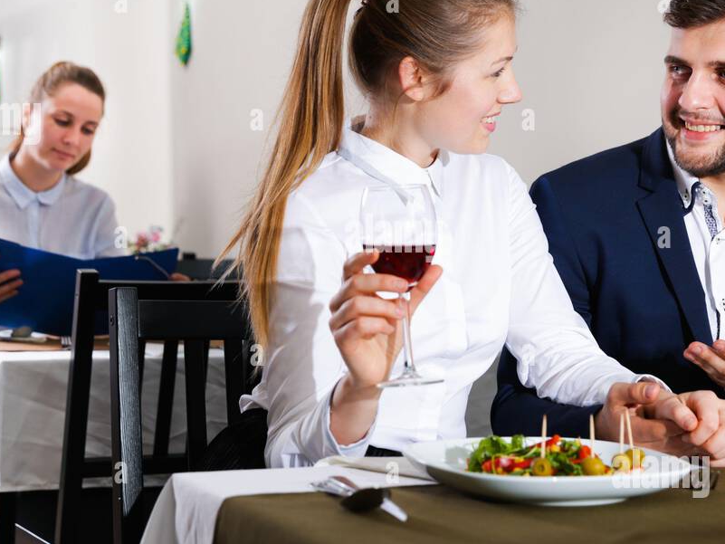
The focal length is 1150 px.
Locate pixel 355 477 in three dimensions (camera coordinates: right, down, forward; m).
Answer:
(-0.01, 0.21, 1.16)

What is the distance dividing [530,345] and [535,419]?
0.12m

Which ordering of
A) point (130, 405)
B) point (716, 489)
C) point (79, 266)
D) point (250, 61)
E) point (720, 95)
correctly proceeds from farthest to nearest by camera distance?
1. point (250, 61)
2. point (79, 266)
3. point (720, 95)
4. point (130, 405)
5. point (716, 489)

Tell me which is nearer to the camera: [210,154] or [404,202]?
[404,202]

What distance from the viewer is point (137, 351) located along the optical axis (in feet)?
5.32

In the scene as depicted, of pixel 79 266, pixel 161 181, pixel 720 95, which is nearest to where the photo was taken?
pixel 720 95

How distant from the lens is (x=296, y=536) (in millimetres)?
925

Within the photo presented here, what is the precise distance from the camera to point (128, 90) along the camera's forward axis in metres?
6.11

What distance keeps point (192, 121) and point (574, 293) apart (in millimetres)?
3738

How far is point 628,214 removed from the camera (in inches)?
80.8

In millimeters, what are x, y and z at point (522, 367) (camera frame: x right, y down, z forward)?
(253, 151, 1808)

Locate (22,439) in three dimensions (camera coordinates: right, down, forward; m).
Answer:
(-0.76, 0.38, 2.60)

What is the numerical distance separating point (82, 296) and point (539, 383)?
903 mm

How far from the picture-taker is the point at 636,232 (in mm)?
2033

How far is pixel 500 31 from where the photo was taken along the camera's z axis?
5.80ft

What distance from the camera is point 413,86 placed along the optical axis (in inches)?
68.5

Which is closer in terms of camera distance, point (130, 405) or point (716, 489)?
point (716, 489)

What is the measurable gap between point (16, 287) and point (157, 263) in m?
0.34

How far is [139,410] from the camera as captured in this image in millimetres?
1583

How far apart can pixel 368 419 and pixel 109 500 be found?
1.31 metres

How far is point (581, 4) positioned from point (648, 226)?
1.14 metres

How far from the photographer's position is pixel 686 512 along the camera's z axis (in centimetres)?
102

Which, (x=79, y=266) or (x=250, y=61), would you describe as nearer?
(x=79, y=266)
